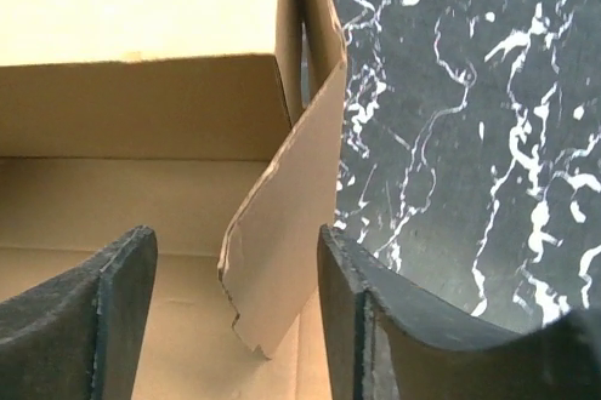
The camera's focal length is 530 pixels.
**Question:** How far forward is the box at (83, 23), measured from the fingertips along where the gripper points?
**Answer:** 4.4 centimeters

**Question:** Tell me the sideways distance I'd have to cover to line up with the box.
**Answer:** 4.1 centimeters to the left

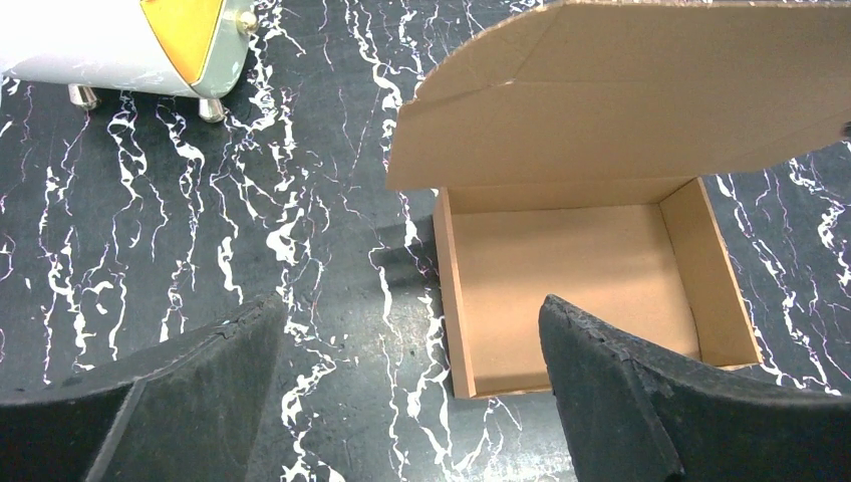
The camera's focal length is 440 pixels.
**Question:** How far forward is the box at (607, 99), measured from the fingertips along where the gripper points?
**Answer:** 12.4 centimeters

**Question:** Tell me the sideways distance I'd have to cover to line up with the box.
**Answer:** 10.4 centimeters to the right

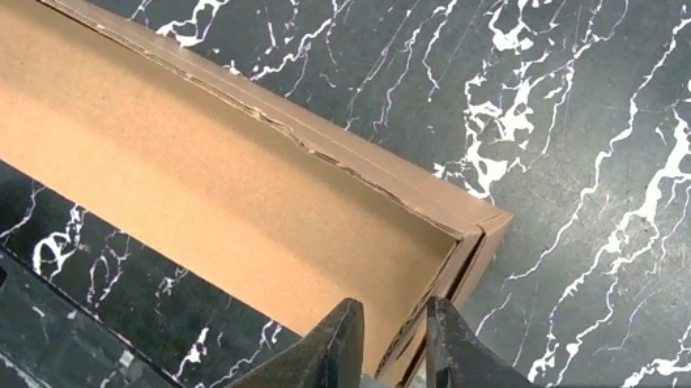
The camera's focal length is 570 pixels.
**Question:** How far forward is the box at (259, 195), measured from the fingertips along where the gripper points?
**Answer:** 4.5 centimeters

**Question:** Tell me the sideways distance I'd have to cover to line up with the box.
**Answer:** 4.3 centimeters to the left

